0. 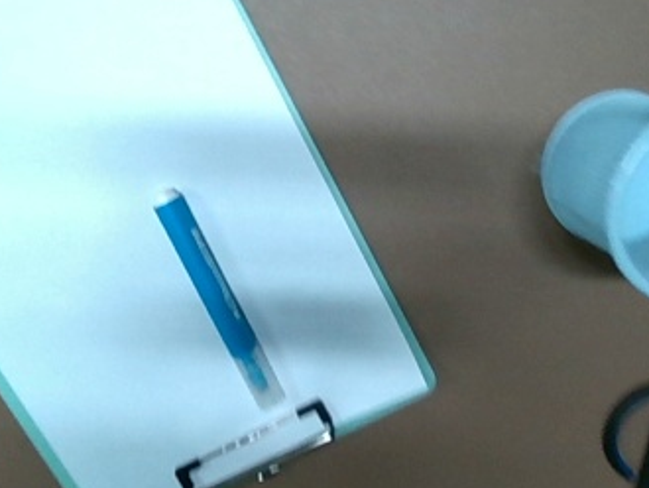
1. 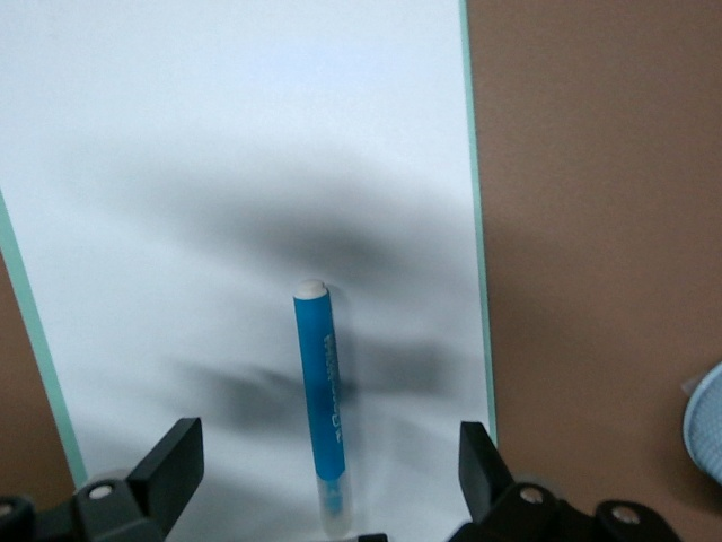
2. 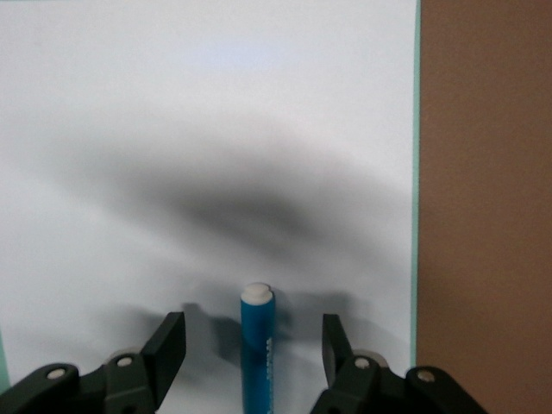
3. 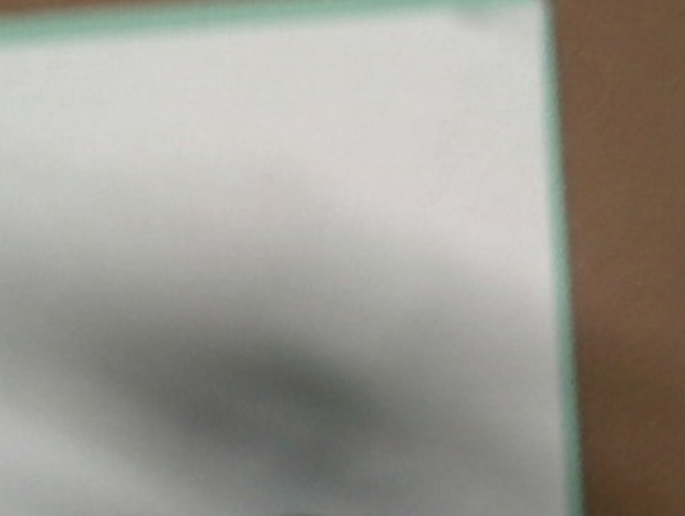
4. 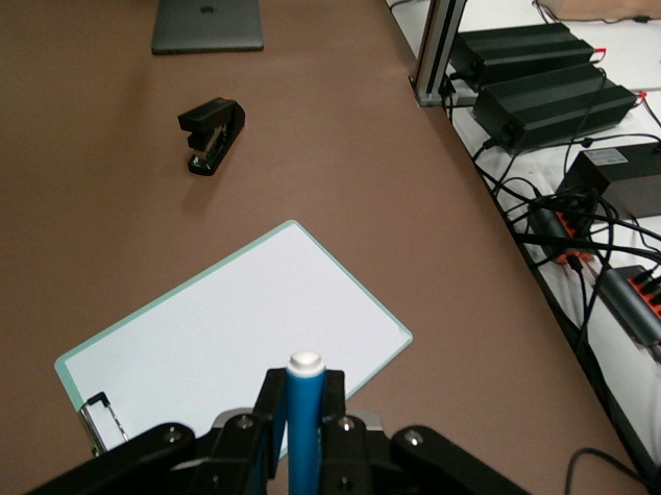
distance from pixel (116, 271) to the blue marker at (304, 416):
405 millimetres.
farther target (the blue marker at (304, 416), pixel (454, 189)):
Pixel (454, 189).
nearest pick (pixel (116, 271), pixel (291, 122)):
Pixel (116, 271).
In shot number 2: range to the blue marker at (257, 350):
156 millimetres.
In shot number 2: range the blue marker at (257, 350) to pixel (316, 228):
65 millimetres.
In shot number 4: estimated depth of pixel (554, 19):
975 millimetres.
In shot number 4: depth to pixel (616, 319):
483 millimetres.
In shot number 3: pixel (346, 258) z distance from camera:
185 millimetres.
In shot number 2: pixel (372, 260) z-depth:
167 millimetres.
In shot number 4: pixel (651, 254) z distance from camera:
440 millimetres.
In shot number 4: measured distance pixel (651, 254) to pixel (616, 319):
90 millimetres.
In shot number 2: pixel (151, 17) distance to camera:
148 millimetres.
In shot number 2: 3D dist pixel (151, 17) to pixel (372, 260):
154 millimetres.
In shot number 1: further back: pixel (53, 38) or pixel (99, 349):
Pixel (99, 349).
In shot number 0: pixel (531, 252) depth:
418 millimetres.
